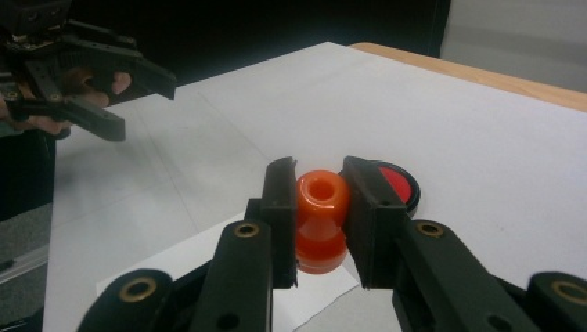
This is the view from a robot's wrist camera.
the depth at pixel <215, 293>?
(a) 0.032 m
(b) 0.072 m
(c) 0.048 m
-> c
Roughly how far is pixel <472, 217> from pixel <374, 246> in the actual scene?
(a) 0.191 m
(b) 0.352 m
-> a
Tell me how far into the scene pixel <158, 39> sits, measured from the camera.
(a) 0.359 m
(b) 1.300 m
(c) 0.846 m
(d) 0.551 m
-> d
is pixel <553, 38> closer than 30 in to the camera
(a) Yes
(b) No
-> b
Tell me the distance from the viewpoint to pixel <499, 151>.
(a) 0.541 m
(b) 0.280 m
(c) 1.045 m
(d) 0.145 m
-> b
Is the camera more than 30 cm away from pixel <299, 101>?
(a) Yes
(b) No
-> a
